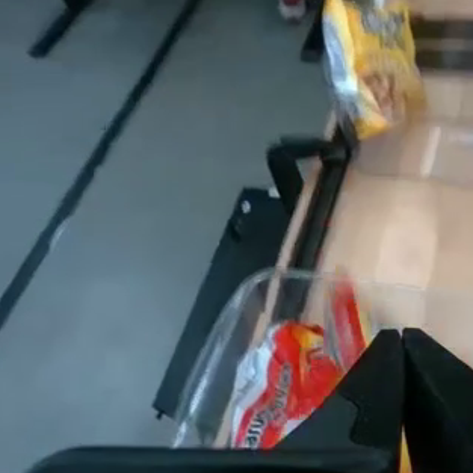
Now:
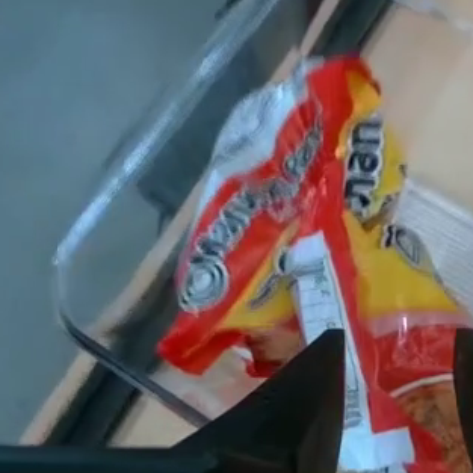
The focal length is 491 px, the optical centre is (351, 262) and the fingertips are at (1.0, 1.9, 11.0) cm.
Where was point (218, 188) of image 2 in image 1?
[241, 417]
